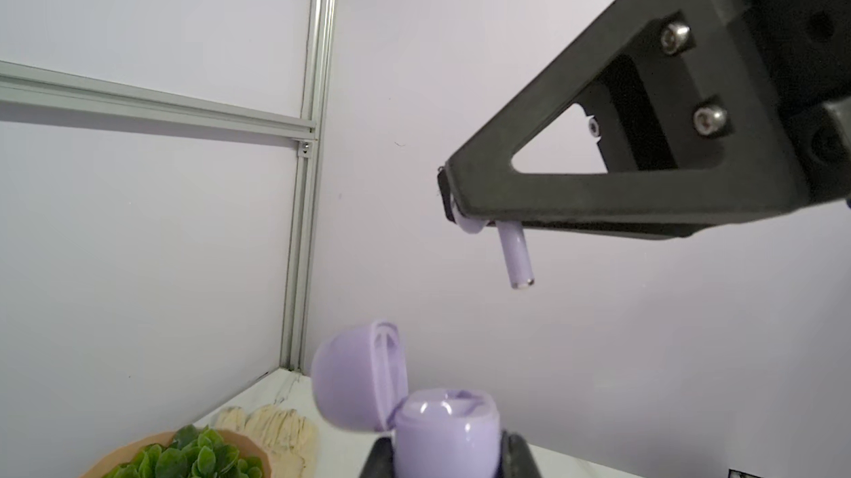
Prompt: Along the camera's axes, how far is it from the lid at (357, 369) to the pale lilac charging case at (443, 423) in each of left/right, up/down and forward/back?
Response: right by 1.7 cm, down by 0.7 cm and back by 0.7 cm

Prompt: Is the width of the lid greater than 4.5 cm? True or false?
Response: false

